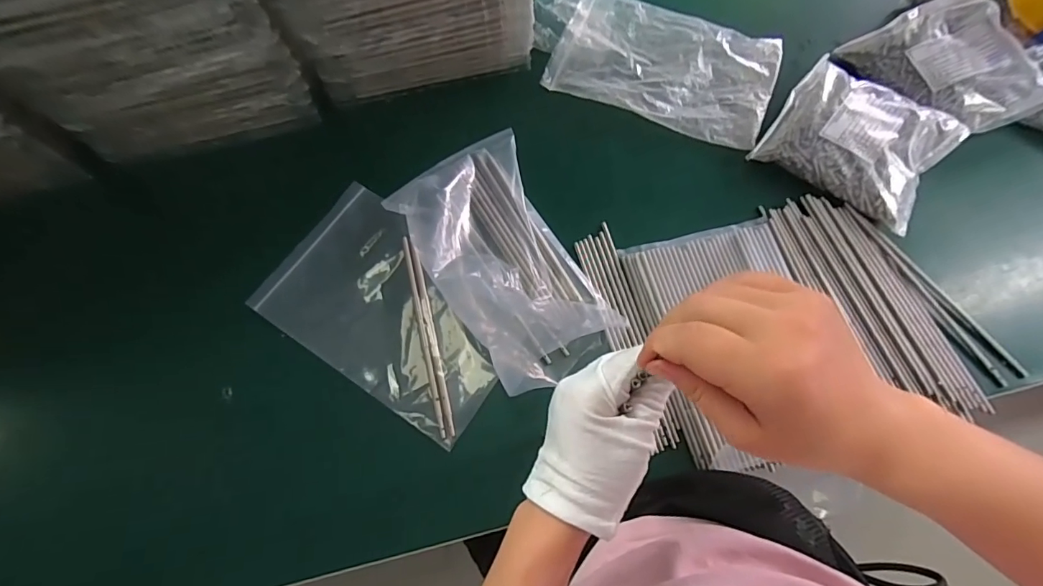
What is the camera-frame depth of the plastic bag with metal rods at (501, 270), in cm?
55.0
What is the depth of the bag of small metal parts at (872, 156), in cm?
57.6
